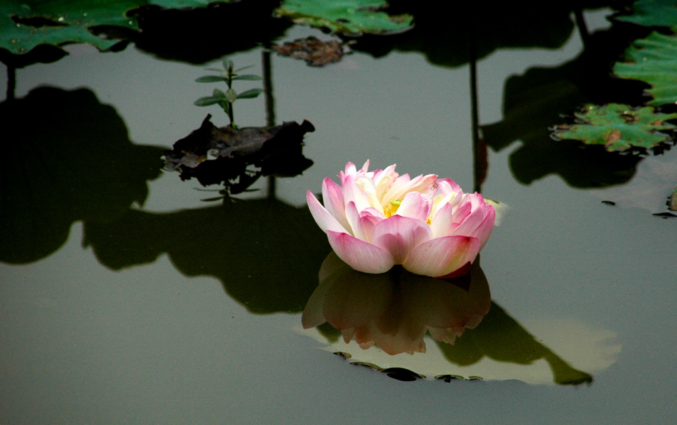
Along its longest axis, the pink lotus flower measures 6.4in.
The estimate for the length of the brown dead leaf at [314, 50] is 4.2in.
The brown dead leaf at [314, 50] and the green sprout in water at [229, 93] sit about 10.6in from each other.
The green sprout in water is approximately 2.8in in width.
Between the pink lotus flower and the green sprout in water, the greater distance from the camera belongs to the green sprout in water.
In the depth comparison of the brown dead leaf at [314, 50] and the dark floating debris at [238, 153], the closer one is the dark floating debris.
